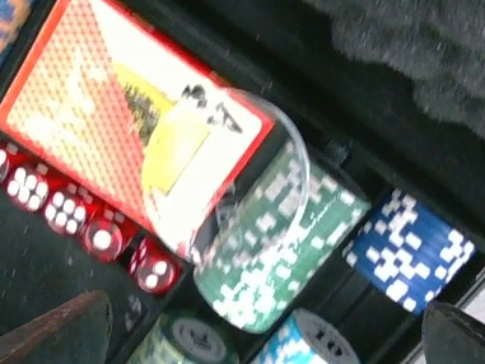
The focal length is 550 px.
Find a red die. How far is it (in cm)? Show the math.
Pixel: (110, 233)
Endpoints: (92, 255), (122, 214)
Size in pixels = sqrt((122 - 92)^2 + (255 - 214)^2) = 51 px
Real size: about 2.1 cm
Depth = focal length * real size / size in pixels = 550 * 2.1 / 51 = 22.6 cm
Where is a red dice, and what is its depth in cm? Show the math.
Pixel: (155, 266)
Endpoints: (133, 253), (174, 285)
Size in pixels = sqrt((174 - 133)^2 + (285 - 253)^2) = 52 px
Real size: about 2.2 cm
Depth = focal length * real size / size in pixels = 550 * 2.2 / 52 = 23.3 cm
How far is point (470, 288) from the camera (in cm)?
22.3
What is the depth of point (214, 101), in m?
0.20
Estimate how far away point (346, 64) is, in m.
0.19
